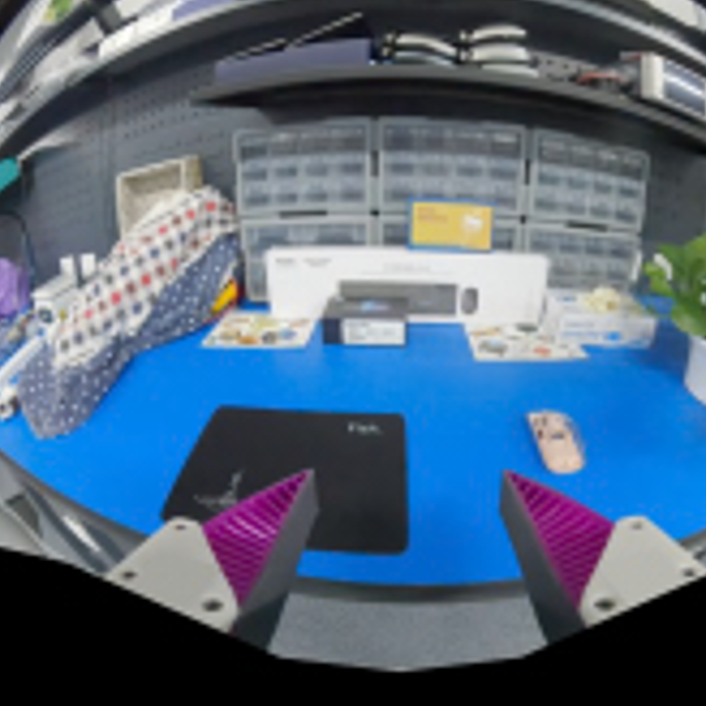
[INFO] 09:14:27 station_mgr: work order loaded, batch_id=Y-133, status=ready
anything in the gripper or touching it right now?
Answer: No, the gripper is open and holding nothing.
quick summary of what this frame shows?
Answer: A wide-angle view of a blue desk with a black mouse pad, a pink mouse, patterned cloth, boxes and clear drawer units at the back, with two gripper fingers in the foreground.
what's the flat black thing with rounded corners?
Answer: It's a mouse pad.
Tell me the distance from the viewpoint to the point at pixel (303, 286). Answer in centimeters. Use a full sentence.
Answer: The distance from the camera to the point at pixel (303, 286) is 71.8 centimetres.
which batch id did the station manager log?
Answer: The batch id is Y-133.
